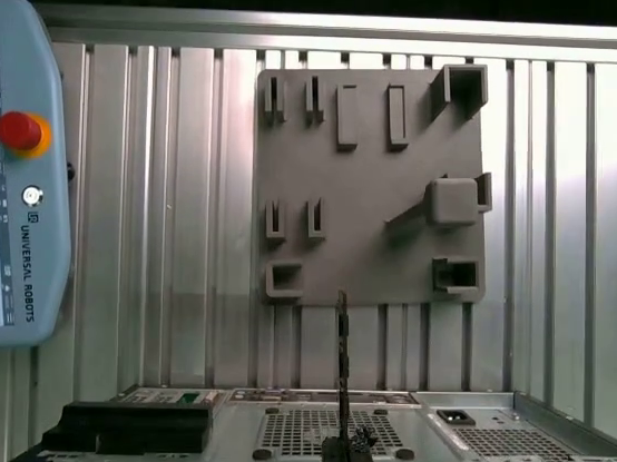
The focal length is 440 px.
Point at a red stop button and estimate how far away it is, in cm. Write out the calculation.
Position in the image: (18, 128)
Edge pixels: (19, 112), (19, 149)
Span in pixels = 149 − 112 = 37 px
Real span ≈ 2.8 cm
Distance = focal length × real span / span in pixels = 440 × 2.8 / 37 = 33.3 cm
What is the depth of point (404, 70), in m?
0.41
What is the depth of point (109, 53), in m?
0.40
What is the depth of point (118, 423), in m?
0.26
